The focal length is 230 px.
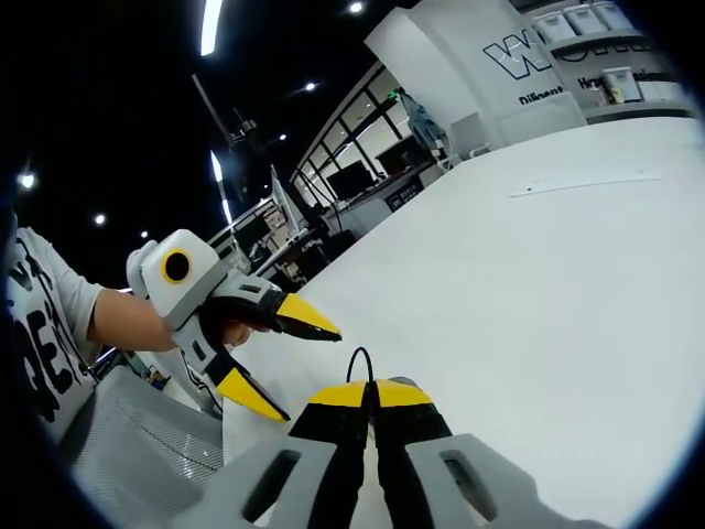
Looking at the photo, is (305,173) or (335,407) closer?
(335,407)

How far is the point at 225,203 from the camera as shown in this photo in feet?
12.874

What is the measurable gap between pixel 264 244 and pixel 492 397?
3.803m

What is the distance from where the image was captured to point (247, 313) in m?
0.176

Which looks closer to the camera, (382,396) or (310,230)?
(382,396)

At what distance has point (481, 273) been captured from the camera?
0.741 ft

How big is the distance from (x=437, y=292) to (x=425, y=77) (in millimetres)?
2525

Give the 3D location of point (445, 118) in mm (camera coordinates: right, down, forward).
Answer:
(841, -1565, 1907)

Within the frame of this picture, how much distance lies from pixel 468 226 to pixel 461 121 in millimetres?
2182

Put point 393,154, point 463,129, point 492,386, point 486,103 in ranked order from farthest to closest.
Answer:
point 393,154, point 463,129, point 486,103, point 492,386

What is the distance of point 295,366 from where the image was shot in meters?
0.287

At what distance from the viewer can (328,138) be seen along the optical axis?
4.194 m

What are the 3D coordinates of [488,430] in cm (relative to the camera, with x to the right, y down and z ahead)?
(7.1, 9.0, 9.6)

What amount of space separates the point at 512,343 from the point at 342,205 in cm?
260.4

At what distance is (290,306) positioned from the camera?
0.157 metres

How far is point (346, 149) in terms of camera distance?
409.1cm

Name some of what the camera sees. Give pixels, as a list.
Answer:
- ring (358, 363)

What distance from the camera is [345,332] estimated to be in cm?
29.3
